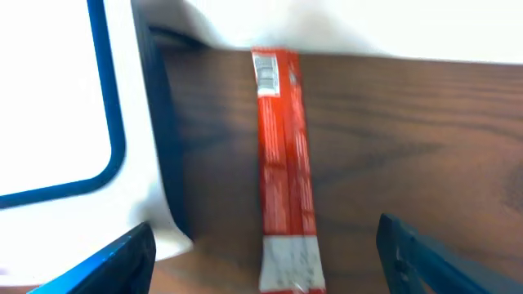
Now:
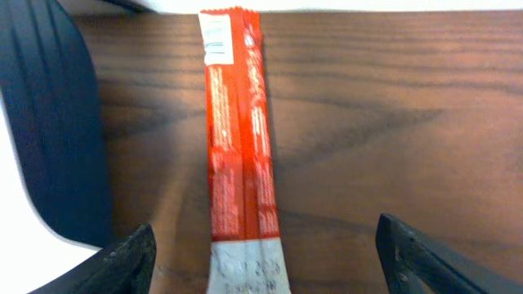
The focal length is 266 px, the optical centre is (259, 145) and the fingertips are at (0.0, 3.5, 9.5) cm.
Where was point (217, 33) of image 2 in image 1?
[268, 70]
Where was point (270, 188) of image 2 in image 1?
[310, 197]
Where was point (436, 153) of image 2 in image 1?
[436, 179]
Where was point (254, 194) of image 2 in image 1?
[298, 201]
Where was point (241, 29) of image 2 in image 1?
[286, 68]
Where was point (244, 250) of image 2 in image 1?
[291, 243]
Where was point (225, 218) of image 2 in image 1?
[275, 218]
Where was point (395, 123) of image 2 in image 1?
[405, 152]
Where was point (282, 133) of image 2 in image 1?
[317, 155]
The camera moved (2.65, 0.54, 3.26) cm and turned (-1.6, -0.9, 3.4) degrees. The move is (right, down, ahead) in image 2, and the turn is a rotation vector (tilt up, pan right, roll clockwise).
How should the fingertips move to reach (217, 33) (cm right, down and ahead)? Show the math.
In image 1: (268, 70)
Lens distortion: small
Without the rotation = (268, 70) rotated by (1.6, 0.9, -3.4) degrees = (268, 61)
Parallax in x = 268 − 217 = 51 px
Pixels from centre = 268 − 259 = 9 px
Depth = (focal length × move right − pixels from centre × move ahead) ÷ parallax = (266 × 2.65 − 9 × 3.26) ÷ 51 = (704.9 − 29.34) ÷ 51 = 675.56 ÷ 51 = 13.2 cm
Right of the camera = (x − centre x) × depth ÷ focal length = (217 − 259) × 13.2 ÷ 266 = -2.1 cm
Down from the camera = (y − centre y) × depth ÷ focal length = (33 − 145) × 13.2 ÷ 266 = -5.6 cm
Offset = (right, down, depth) − fingertips = (-2.1, -5.6, 13.2) − (0.0, 3.5, 9.5) = (-2.1, -9.1, 3.7) cm
Would the fingertips close on that exact spot? no
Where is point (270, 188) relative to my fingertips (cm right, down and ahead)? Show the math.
In image 1: (310, 197)
Lens distortion: small
Without the rotation = (310, 197) rotated by (1.6, 0.9, -3.4) degrees = (317, 186)
Parallax in x = 317 − 270 = 47 px
Pixels from centre = 317 − 259 = 58 px
Depth = (focal length × move right − pixels from centre × move ahead) ÷ parallax = (266 × 2.65 − 58 × 3.26) ÷ 47 = (704.9 − 189.08) ÷ 47 = 515.82 ÷ 47 = 11.0 cm
Right of the camera = (x − centre x) × depth ÷ focal length = (270 − 259) × 11.0 ÷ 266 = 0.5 cm
Down from the camera = (y − centre y) × depth ÷ focal length = (188 − 145) × 11.0 ÷ 266 = 1.8 cm
Offset = (right, down, depth) − fingertips = (0.5, 1.8, 11.0) − (0.0, 3.5, 9.5) = (0.5, -1.7, 1.5) cm
Would the fingertips close on that exact spot? no
